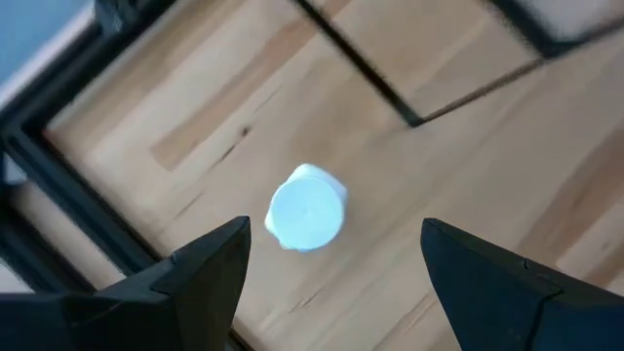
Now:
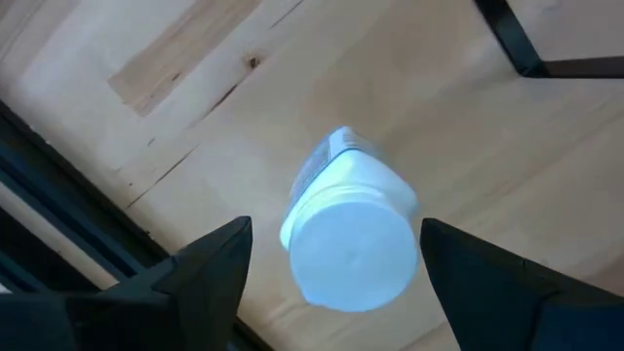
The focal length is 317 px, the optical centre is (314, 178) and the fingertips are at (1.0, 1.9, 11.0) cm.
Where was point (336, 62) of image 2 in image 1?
[297, 129]
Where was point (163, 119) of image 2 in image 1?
[184, 171]
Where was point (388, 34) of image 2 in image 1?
[327, 112]
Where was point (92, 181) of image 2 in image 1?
[130, 220]
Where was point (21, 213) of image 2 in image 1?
[78, 243]
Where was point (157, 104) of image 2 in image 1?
[180, 162]
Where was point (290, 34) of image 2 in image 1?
[267, 114]
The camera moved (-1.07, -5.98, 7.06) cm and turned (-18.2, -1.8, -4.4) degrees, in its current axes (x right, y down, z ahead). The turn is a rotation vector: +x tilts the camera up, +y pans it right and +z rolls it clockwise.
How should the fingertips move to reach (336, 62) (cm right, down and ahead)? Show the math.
Match in image 1: (297, 129)
Lens distortion: small
Without the rotation = (297, 129) rotated by (18.2, 1.8, 4.4) degrees = (314, 16)
Parallax in y = 16 - 62 = -46 px
Pixels from centre = 16 - 178 = -162 px
Depth = (focal length * move down - pixels from centre * move ahead) / parallax = (317 * (-5.98) - (-162) * 7.06) / (-46) = (-1895.66 - (-1143.72)) / (-46) = -751.94 / (-46) = 16.3 cm
Right of the camera = (x - centre x) * depth / focal length = (336 - 314) * 16.3 / 317 = 1.1 cm
Down from the camera = (y - centre y) * depth / focal length = (62 - 178) * 16.3 / 317 = -6.0 cm
From the fingertips = (right, down, depth) - fingertips = (1.1, -6.0, 16.3) - (1.0, 1.9, 11.0) = (0.1, -7.9, 5.3) cm
Would closing now pinch that exact spot? no
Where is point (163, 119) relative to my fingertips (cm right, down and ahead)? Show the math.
Match in image 1: (184, 171)
Lens distortion: small
Without the rotation = (184, 171) rotated by (18.2, 1.8, 4.4) degrees = (193, 56)
Parallax in y = 56 - 119 = -63 px
Pixels from centre = 56 - 178 = -122 px
Depth = (focal length * move down - pixels from centre * move ahead) / parallax = (317 * (-5.98) - (-122) * 7.06) / (-63) = (-1895.66 - (-861.32)) / (-63) = -1034.34 / (-63) = 16.4 cm
Right of the camera = (x - centre x) * depth / focal length = (163 - 314) * 16.4 / 317 = -7.8 cm
Down from the camera = (y - centre y) * depth / focal length = (119 - 178) * 16.4 / 317 = -3.1 cm
From the fingertips = (right, down, depth) - fingertips = (-7.8, -3.1, 16.4) - (1.0, 1.9, 11.0) = (-8.8, -5.0, 5.4) cm
Would closing now pinch that exact spot? no
